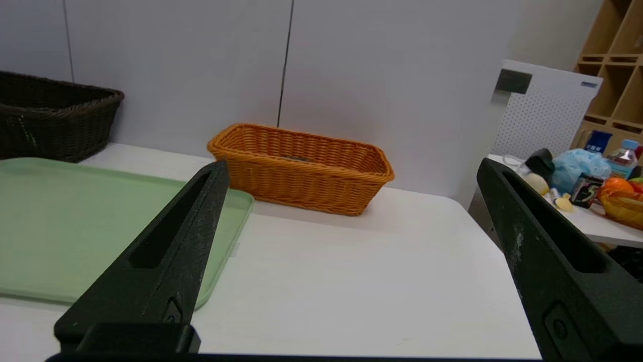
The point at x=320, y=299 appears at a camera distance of 33.9 centimeters.
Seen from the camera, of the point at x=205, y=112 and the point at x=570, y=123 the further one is the point at x=570, y=123.
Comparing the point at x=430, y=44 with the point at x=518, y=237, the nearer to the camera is the point at x=518, y=237.
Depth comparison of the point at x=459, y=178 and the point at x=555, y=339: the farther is the point at x=459, y=178.
